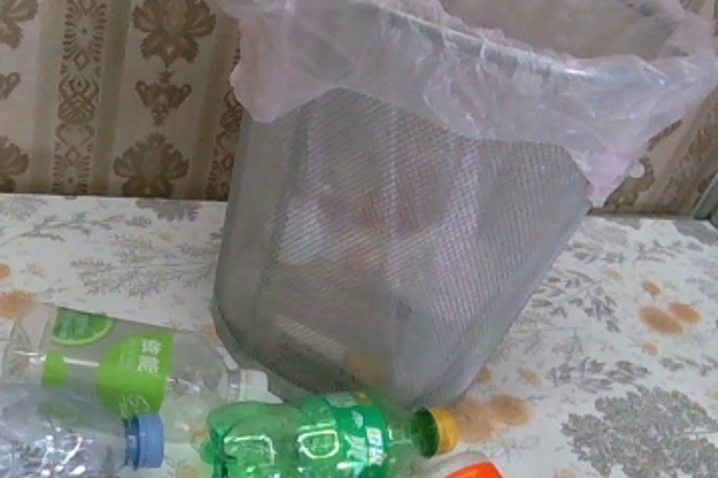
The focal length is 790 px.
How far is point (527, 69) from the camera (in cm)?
35.5
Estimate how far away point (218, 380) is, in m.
0.485
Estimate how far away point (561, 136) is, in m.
0.380
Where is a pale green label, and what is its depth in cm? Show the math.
Position in the image: (113, 357)
Edges: (49, 351), (169, 378)
Size in the image = √((169 − 49)² + (378 − 351)²) = 123 px
Real size ≈ 7.2 cm
Depth = focal length × real size ÷ size in the image = 790 × 7.2 ÷ 123 = 46.2 cm
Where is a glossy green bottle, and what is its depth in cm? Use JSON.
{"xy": [315, 448], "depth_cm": 44.9}
